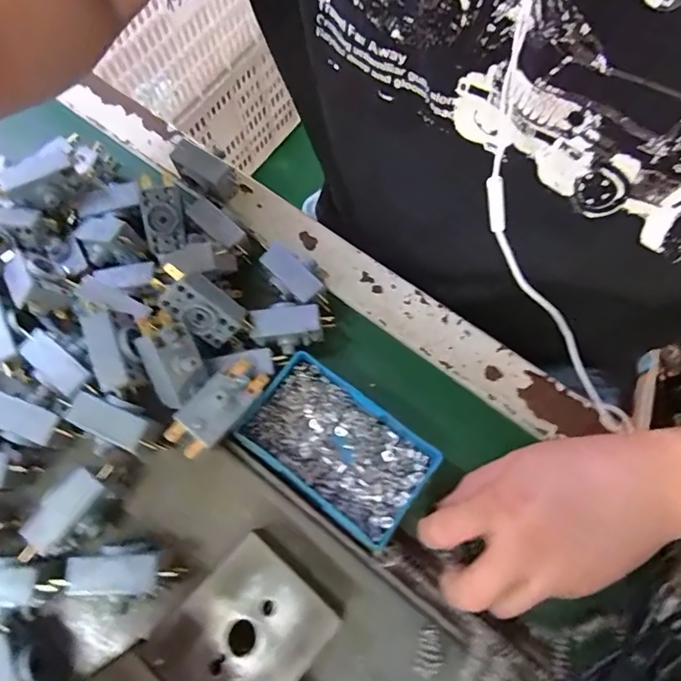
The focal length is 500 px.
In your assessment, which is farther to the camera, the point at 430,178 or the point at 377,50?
the point at 430,178

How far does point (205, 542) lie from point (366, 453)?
0.112m

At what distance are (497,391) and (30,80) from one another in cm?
33.9

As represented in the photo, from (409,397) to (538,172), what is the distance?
168 mm

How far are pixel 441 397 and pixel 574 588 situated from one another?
137mm

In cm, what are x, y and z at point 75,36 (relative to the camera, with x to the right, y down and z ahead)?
(-15.8, -18.1, 29.9)

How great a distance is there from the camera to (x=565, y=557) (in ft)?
0.855

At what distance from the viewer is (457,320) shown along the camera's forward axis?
35.7 cm

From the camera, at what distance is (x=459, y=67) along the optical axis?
235 mm

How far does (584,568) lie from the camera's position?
0.260 metres

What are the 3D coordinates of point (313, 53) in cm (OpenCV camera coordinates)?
(-1.6, -16.6, 29.1)

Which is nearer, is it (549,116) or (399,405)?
(549,116)

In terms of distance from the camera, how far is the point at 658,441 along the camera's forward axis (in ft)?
0.876

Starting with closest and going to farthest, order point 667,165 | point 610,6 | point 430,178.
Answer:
point 610,6, point 667,165, point 430,178

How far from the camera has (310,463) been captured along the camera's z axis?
0.326 metres

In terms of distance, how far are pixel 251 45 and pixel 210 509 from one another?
0.932 meters

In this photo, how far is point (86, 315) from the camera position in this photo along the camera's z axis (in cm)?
30.2

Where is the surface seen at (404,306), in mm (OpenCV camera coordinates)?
(46, -24, 361)

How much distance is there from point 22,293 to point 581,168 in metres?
0.322

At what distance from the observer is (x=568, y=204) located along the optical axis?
252 mm

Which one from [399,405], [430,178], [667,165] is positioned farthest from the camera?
[399,405]

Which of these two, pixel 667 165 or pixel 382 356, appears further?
pixel 382 356

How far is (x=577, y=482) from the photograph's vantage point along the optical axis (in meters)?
0.270
